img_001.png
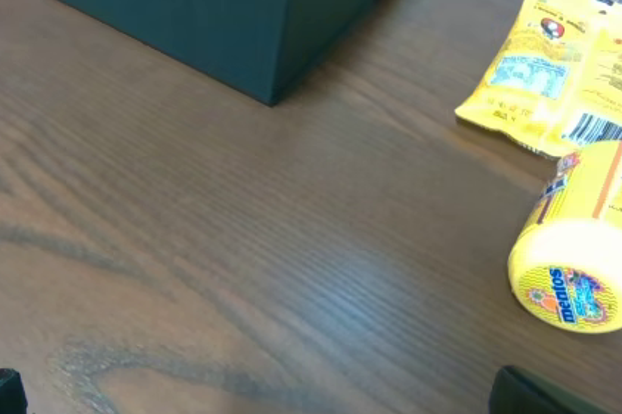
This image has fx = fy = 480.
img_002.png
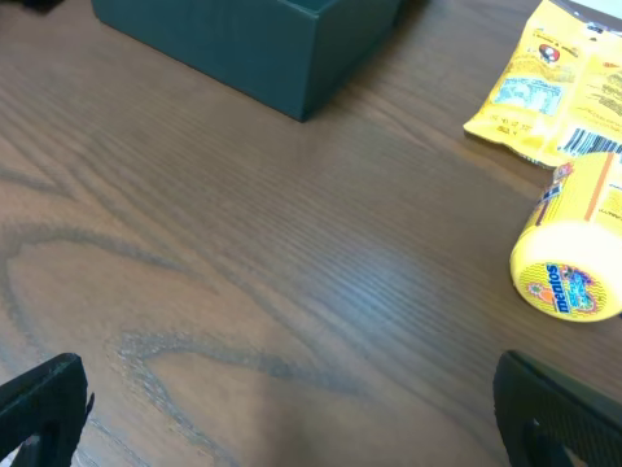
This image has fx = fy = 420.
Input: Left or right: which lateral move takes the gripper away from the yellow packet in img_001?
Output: Left.
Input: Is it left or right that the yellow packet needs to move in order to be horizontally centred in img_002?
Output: Left.
